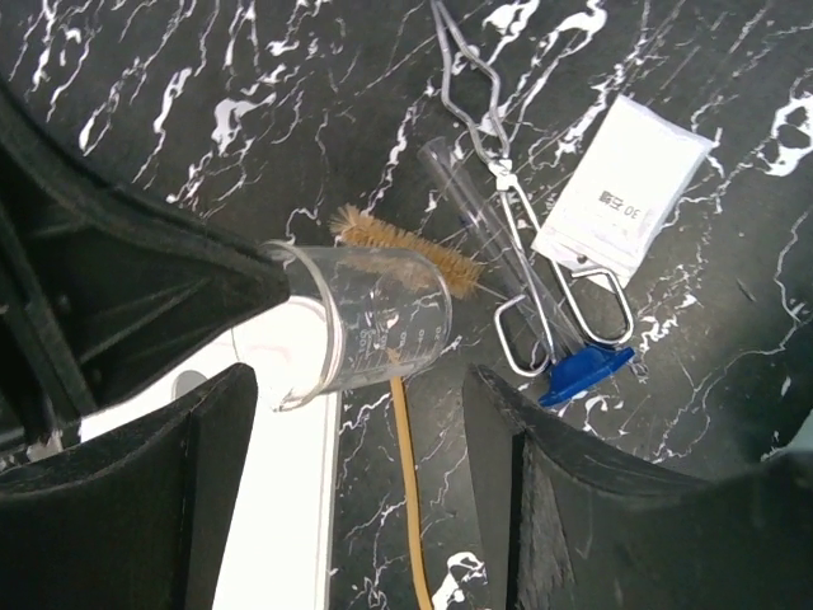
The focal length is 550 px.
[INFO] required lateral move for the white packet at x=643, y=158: right
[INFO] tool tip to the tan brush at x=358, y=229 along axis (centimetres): 17.5
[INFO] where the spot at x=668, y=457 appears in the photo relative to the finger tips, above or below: below
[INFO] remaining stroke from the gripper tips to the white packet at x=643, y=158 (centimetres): 17.6
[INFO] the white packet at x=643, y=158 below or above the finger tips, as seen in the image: above
